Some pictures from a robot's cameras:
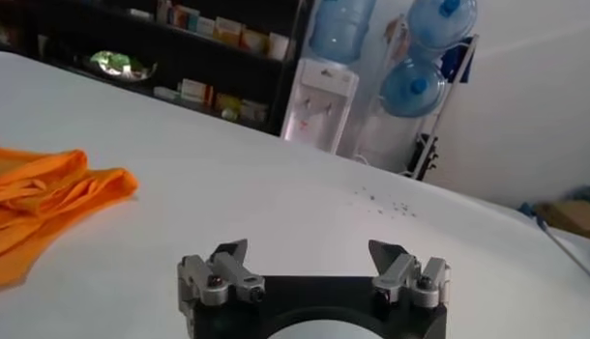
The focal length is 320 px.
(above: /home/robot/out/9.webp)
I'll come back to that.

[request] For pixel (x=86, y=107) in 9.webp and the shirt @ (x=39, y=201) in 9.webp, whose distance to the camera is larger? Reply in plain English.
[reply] Pixel (x=86, y=107) in 9.webp.
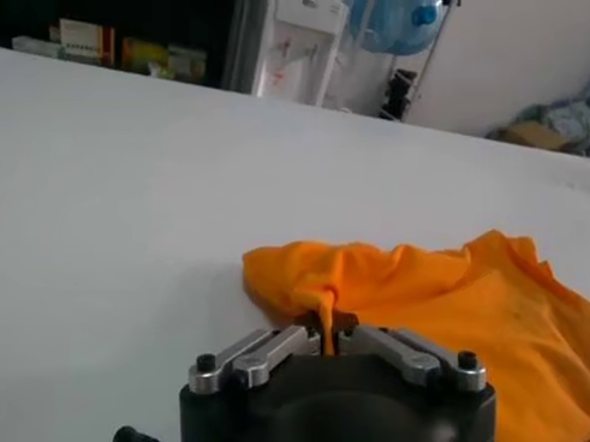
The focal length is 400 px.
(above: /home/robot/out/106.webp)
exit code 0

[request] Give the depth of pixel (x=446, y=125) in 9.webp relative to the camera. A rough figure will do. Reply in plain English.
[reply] That's 182cm.
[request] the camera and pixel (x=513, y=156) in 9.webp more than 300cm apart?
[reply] no
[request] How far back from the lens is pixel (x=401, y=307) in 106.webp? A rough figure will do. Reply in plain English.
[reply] 28cm.
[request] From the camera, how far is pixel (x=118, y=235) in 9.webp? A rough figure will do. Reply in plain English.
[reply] It's roughly 31cm from the lens.
